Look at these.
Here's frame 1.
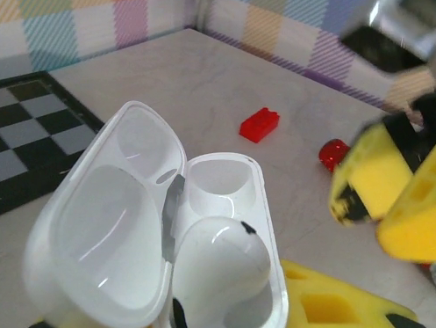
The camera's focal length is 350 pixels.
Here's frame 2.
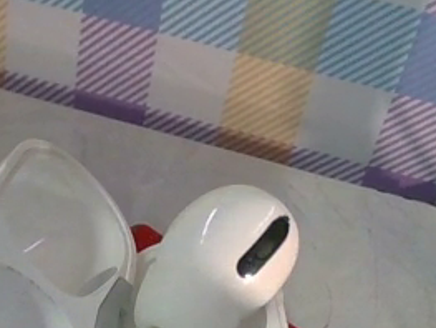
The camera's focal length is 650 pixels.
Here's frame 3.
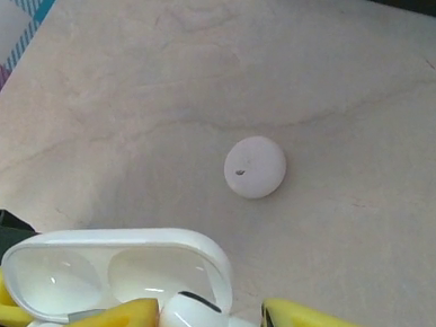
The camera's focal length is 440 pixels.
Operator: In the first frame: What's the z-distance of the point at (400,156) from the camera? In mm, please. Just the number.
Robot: 206
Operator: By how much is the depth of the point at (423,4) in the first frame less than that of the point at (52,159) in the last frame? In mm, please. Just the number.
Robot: 339
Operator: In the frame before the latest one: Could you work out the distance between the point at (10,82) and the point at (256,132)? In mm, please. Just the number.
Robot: 300
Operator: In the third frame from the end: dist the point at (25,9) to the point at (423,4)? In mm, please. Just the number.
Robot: 540
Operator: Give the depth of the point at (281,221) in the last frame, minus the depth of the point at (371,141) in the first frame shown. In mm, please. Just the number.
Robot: 123
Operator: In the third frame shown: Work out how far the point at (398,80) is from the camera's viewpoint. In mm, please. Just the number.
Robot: 329
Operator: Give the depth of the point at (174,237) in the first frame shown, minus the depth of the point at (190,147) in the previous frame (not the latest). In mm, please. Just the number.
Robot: -604
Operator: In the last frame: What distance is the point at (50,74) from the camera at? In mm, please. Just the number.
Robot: 554
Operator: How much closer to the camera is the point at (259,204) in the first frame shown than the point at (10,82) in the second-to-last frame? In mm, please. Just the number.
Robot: 711
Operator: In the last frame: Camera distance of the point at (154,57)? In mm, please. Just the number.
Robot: 471
